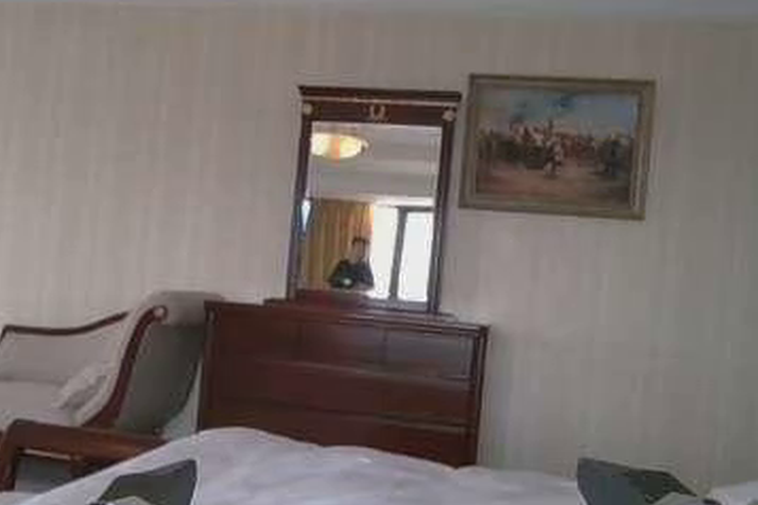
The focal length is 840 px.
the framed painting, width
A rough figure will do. 0.8 m
